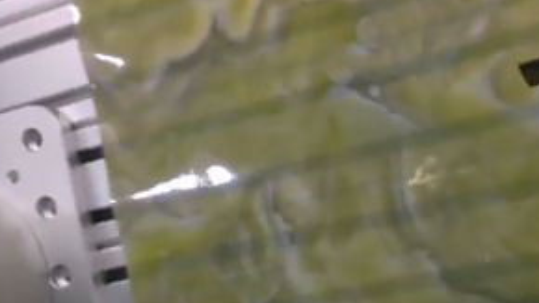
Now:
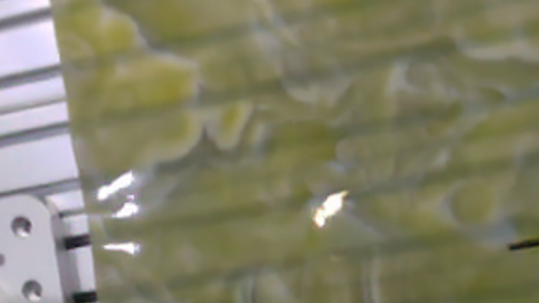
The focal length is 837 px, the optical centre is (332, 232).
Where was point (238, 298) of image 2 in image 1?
[259, 206]
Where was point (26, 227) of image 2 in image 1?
[38, 140]
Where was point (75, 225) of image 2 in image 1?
[87, 137]
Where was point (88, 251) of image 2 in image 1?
[102, 165]
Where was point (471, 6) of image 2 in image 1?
out of view
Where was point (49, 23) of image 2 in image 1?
out of view
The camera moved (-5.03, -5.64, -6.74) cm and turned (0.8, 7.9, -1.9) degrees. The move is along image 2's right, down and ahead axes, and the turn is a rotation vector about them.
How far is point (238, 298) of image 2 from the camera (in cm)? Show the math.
In image 1: (259, 206)
Lens distortion: small
Corrected for the turn = (259, 206) rotated by (-0.8, -7.9, 1.9) degrees = (141, 213)
Parallax in x = 141 − 238 = -97 px
Pixels from centre = 141 − 332 = -191 px
Depth = (focal length × move right − pixels from centre × move ahead) ÷ parallax = (837 × (-5.03) − (-191) × (-6.74)) ÷ (-97) = (-4210.11 − 1287.34) ÷ (-97) = -5497.45 ÷ (-97) = 56.7 cm
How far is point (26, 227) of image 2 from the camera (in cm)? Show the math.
In image 1: (38, 140)
Lens distortion: small
Corrected for the turn = (38, 140) rotated by (-0.8, -7.9, 1.9) degrees = (-95, 134)
Parallax in x = -95 − 26 = -121 px
Pixels from centre = -95 − 332 = -427 px
Depth = (focal length × move right − pixels from centre × move ahead) ÷ parallax = (837 × (-5.03) − (-427) × (-6.74)) ÷ (-121) = (-4210.11 − 2877.98) ÷ (-121) = -7088.09 ÷ (-121) = 58.6 cm
